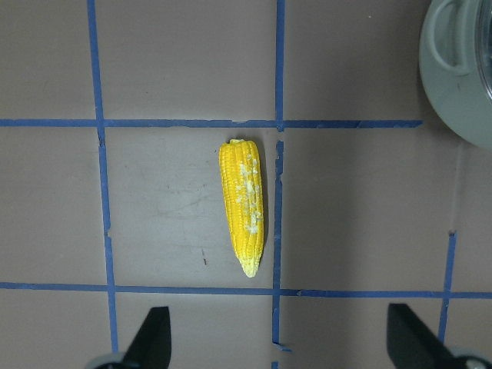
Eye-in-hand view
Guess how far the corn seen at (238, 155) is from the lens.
44.6 centimeters
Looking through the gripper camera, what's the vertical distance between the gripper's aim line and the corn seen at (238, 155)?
up 6.4 centimeters
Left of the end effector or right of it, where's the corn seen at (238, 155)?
left
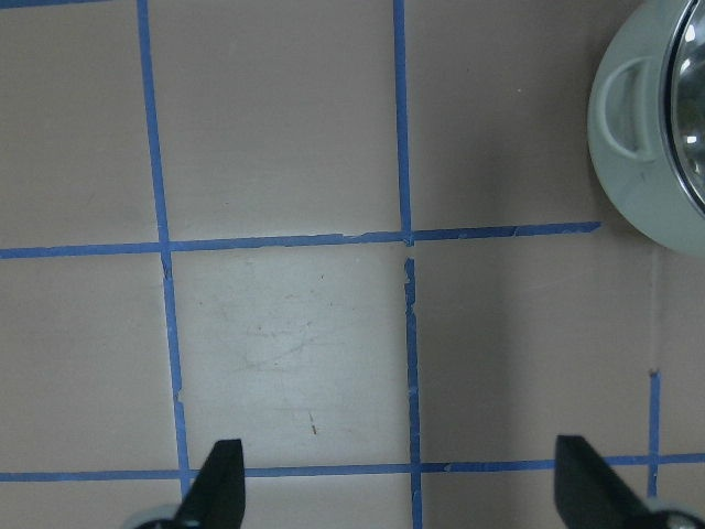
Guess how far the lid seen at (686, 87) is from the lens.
35.5 centimeters
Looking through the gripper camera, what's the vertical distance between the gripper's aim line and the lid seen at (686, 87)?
up 16.1 centimeters
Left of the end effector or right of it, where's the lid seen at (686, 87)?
right
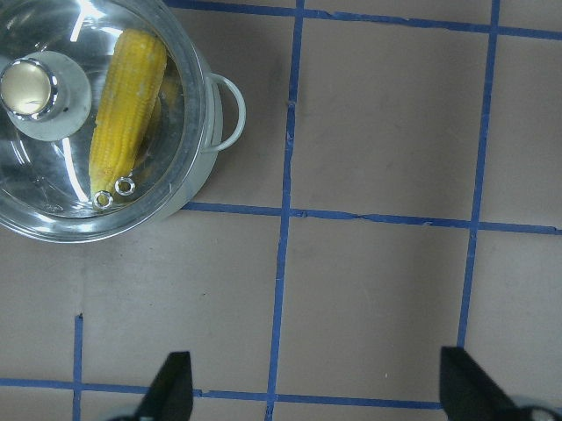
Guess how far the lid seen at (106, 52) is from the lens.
44.0 centimeters
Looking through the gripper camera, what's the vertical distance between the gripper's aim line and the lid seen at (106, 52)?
up 20.4 centimeters
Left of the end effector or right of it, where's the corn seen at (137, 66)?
left
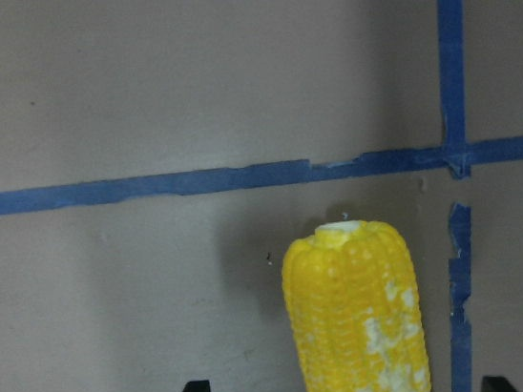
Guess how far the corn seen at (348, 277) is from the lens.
15.6 centimeters
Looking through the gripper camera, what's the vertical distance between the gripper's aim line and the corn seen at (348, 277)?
up 4.1 centimeters
